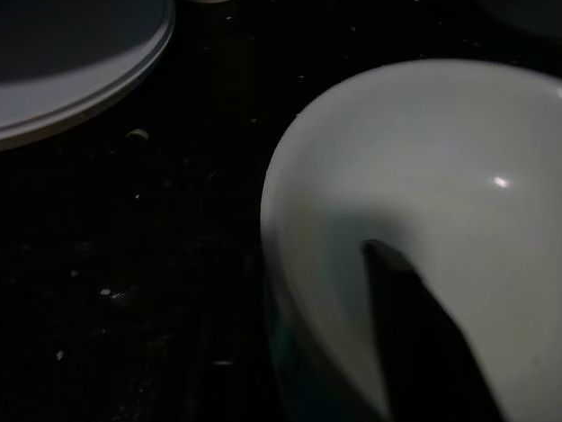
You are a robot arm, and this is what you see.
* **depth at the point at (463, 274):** 13.8 centimetres.
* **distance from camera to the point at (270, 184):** 11.4 centimetres.
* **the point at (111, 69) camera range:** 21.1 centimetres.
